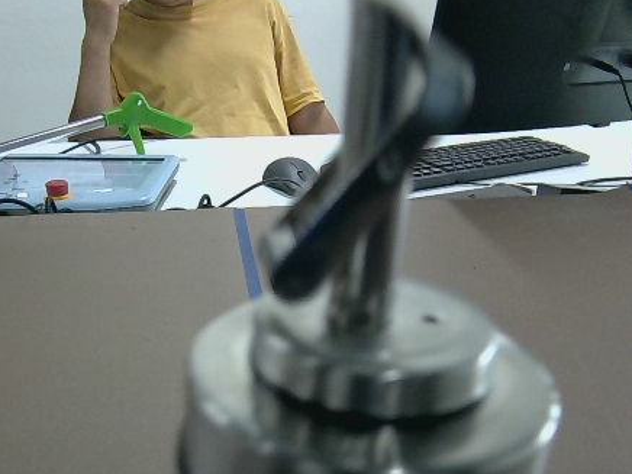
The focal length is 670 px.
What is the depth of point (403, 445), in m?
0.238
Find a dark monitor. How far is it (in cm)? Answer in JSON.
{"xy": [542, 48], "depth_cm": 73.1}
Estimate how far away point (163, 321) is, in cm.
44.7
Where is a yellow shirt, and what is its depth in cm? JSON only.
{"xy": [203, 63], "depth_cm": 143.7}
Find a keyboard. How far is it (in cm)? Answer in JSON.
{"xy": [500, 160], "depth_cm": 108.9}
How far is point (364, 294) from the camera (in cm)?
25.6
